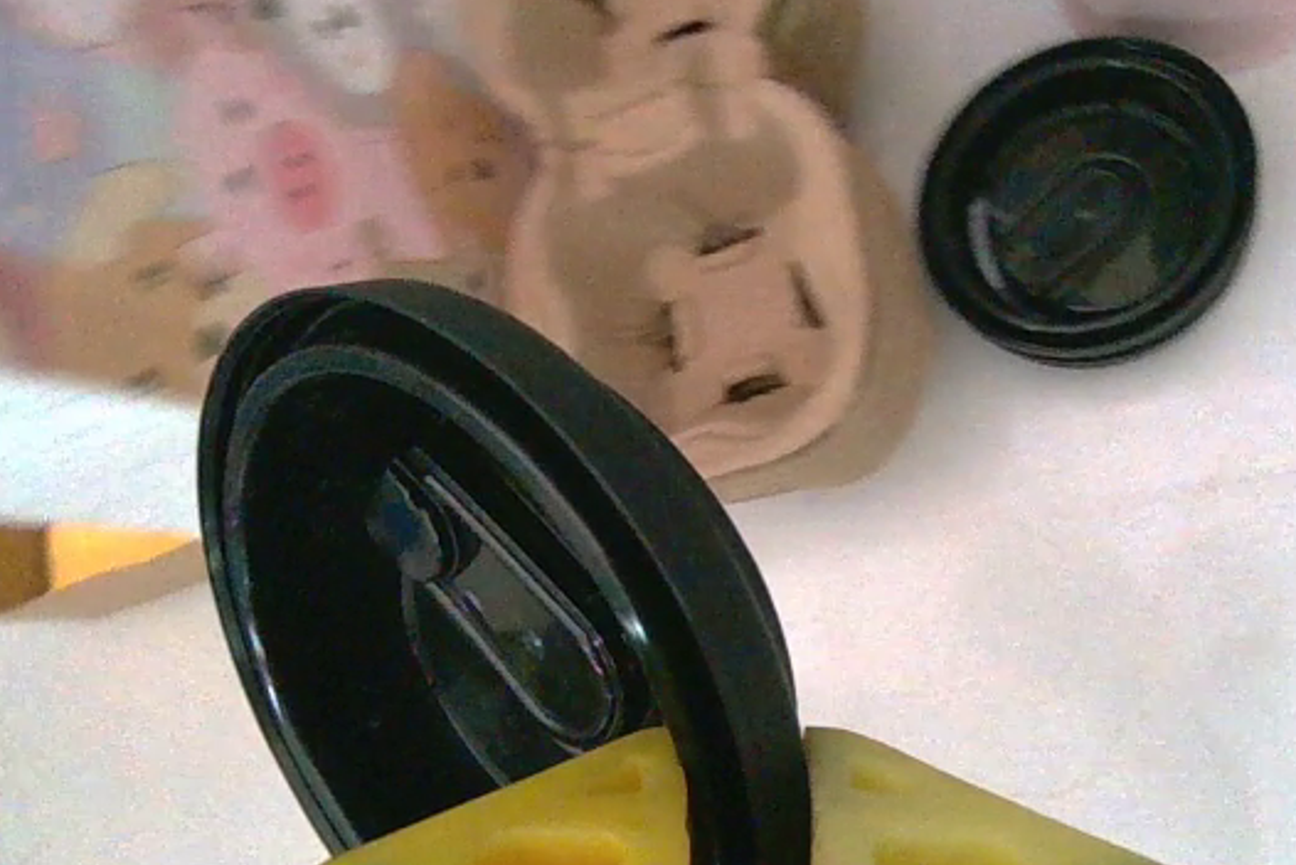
Side to side, the width of the lid at 1090,188 is about 3.4 inches.
